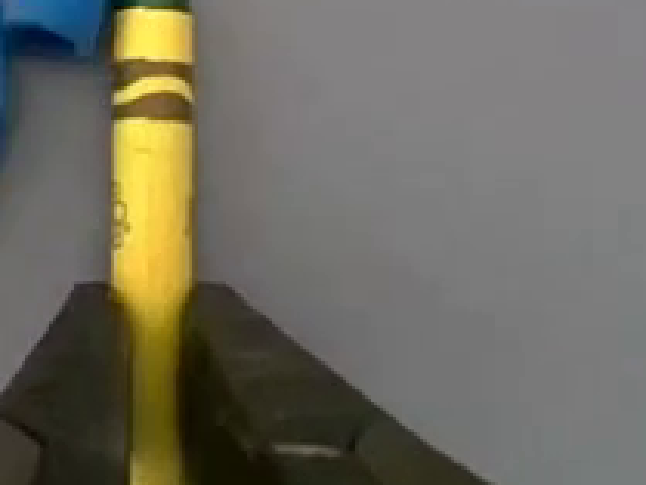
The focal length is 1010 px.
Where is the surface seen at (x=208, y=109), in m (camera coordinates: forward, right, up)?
(0.109, -0.012, 0.014)

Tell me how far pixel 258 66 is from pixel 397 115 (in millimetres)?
16

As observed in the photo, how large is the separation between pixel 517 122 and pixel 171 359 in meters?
0.05

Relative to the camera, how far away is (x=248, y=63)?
0.11 metres

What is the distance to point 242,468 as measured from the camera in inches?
3.14

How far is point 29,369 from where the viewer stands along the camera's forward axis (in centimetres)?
7.8

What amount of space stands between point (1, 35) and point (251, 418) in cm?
5.1

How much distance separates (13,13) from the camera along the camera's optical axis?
99 mm

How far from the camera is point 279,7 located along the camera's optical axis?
110mm

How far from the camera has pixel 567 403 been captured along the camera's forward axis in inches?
4.61

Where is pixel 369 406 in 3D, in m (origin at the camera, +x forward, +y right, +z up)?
(0.079, 0.003, -0.012)

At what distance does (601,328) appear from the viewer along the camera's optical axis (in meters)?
0.12

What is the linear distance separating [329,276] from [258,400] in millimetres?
34

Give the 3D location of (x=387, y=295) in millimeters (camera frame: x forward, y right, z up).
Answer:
(113, 6, -5)

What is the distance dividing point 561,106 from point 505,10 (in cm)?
1.2

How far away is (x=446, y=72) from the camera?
0.11 metres

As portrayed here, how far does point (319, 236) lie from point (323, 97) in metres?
0.01

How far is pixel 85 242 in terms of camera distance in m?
0.11
